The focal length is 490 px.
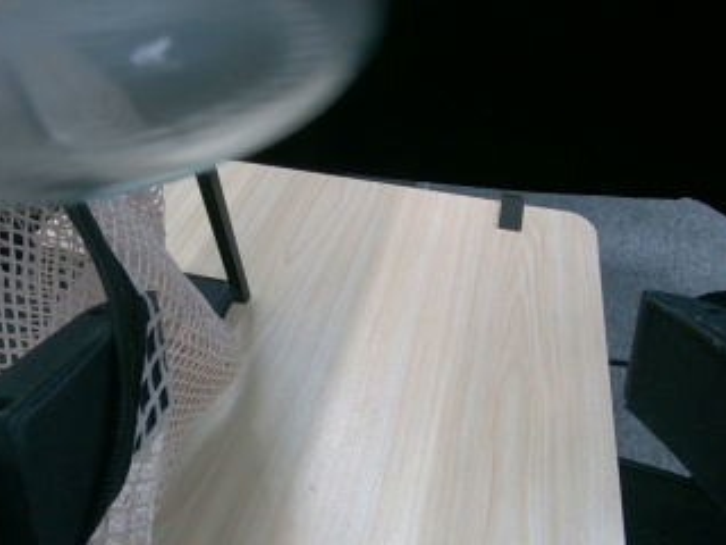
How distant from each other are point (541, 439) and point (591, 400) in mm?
49

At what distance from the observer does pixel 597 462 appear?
1.008 ft

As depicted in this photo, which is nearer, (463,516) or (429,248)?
(463,516)

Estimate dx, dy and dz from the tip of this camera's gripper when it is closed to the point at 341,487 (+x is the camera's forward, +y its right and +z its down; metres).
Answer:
(0.183, -0.021, 0.122)

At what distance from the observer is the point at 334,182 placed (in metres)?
0.500

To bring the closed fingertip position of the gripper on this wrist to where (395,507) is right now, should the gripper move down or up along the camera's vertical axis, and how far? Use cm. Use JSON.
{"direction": "down", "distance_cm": 13.0}

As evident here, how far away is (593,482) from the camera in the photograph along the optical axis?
0.980ft

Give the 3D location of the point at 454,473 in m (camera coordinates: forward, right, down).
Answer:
(0.303, 0.056, 0.124)

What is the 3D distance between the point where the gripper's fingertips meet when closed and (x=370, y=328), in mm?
267

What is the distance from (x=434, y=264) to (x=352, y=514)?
0.696 ft

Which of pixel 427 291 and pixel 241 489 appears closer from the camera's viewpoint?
pixel 241 489

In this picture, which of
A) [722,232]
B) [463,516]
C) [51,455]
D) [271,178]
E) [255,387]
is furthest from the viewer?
[722,232]

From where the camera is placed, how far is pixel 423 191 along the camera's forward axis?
48.9cm

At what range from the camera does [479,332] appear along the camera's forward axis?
375 millimetres

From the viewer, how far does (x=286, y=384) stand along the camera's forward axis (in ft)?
1.127

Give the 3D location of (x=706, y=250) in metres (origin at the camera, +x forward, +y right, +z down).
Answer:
(1.324, 0.923, -0.058)

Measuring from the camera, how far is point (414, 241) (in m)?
0.443

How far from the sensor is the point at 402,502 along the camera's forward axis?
0.953ft

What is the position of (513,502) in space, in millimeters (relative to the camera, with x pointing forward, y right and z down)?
(291, 89, 136)

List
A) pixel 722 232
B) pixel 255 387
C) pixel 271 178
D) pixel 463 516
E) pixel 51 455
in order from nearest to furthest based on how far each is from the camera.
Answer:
pixel 51 455 < pixel 463 516 < pixel 255 387 < pixel 271 178 < pixel 722 232

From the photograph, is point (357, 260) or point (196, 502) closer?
point (196, 502)

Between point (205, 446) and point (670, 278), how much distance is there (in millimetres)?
1297

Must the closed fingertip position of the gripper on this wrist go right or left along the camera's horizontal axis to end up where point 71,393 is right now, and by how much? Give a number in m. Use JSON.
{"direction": "left", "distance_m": 0.048}

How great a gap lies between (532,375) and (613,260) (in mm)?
1098

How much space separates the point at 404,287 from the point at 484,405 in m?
0.116

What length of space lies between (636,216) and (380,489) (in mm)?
1393

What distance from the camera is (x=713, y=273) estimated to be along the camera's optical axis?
127.0 centimetres
